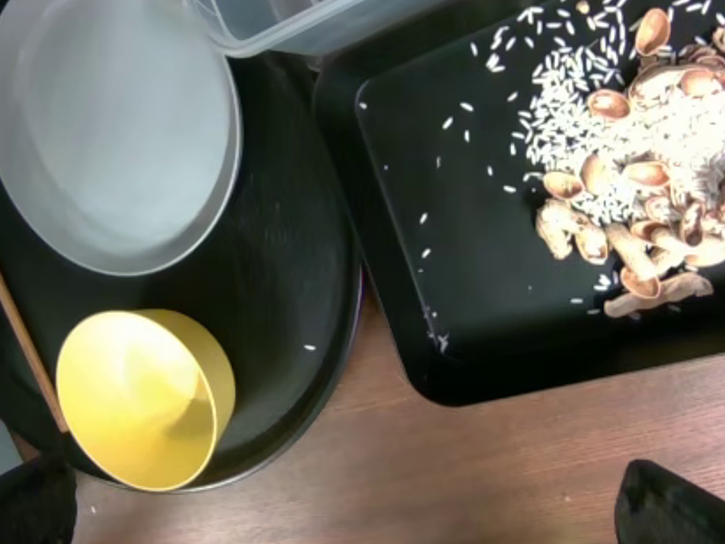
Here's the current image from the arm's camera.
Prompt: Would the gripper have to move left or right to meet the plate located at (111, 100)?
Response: left

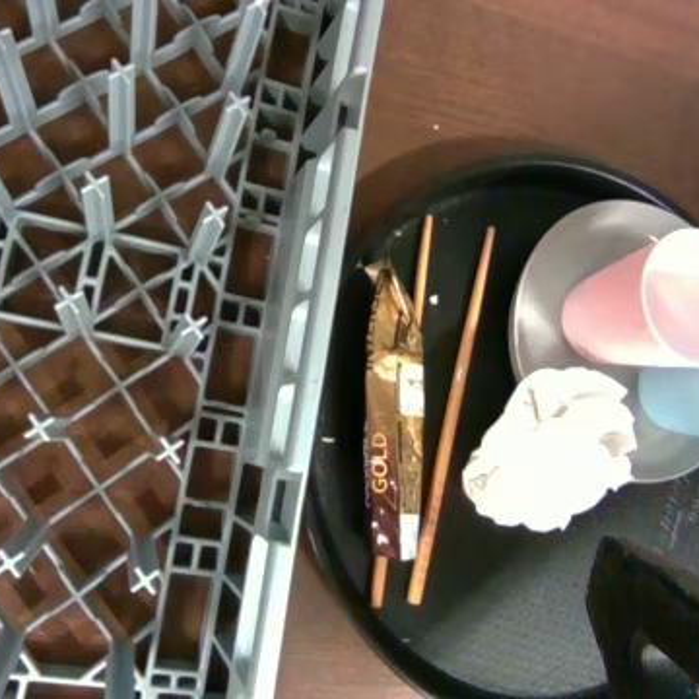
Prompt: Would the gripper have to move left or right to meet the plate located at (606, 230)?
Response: right

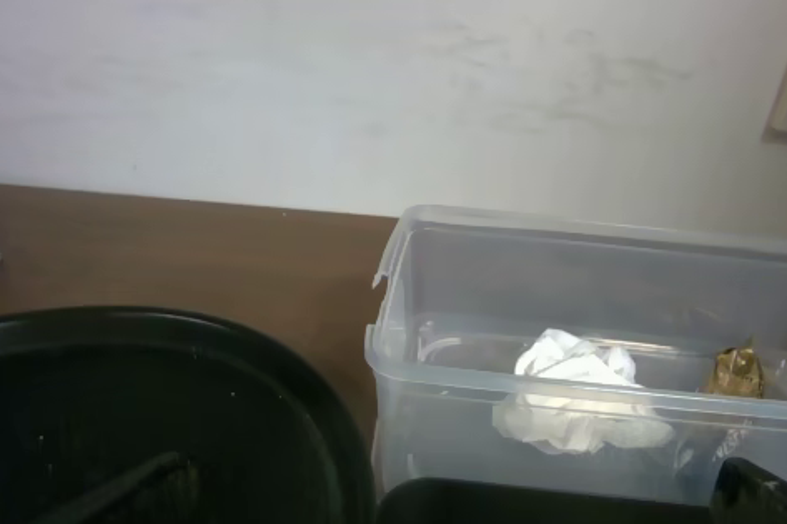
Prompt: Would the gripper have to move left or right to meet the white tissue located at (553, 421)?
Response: right

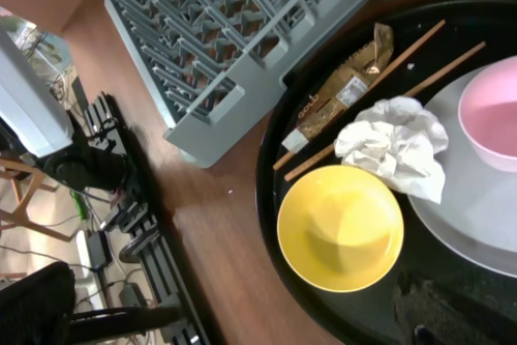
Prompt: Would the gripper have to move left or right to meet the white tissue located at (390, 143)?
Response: right

